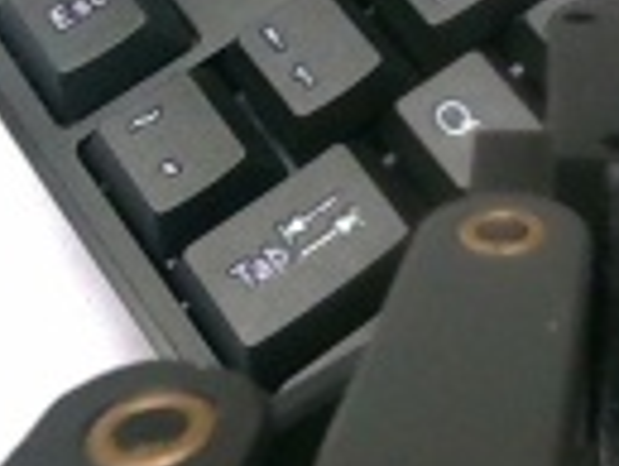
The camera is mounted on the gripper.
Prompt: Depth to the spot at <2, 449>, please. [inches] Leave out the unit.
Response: 5.5

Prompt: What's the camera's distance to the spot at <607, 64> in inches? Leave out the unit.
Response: 3.6

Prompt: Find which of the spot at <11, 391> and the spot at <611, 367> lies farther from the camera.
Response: spot at <11, 391>

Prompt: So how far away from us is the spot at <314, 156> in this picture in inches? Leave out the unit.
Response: 4.9

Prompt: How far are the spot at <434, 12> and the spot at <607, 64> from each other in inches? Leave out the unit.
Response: 1.4

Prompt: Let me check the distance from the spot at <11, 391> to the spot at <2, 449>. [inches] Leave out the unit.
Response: 0.3

